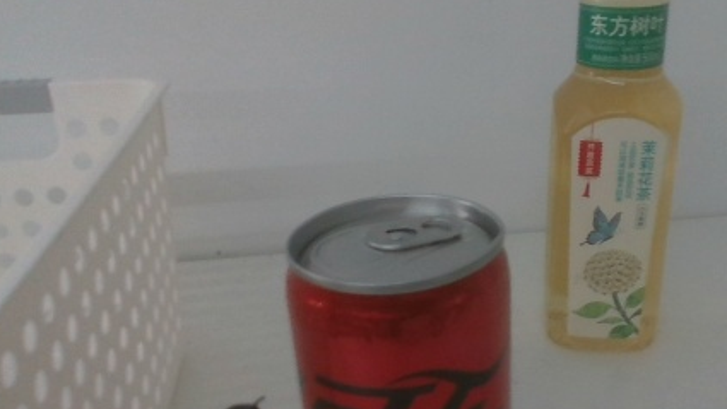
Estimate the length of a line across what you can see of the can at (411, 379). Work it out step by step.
Real span ≈ 5.3 cm
Endpoints: (300, 379), (508, 379)
Span in pixels = 508 − 300 = 208 px
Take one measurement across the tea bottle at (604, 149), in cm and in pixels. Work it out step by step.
Real span ≈ 5.6 cm
Endpoints: (553, 147), (677, 153)
Span in pixels = √((677 − 553)² + (153 − 147)²) = 124 px
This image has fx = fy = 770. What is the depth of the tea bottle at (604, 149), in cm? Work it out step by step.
Distance = focal length × real span ÷ span in pixels = 770 × 5.6 ÷ 124 = 34.8 cm
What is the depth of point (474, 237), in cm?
18.7
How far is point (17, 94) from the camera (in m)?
0.352
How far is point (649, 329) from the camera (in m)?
0.409
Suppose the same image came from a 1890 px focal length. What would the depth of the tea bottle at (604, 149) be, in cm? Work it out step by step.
Distance = focal length × real span ÷ span in pixels = 1890 × 5.6 ÷ 124 = 85.4 cm
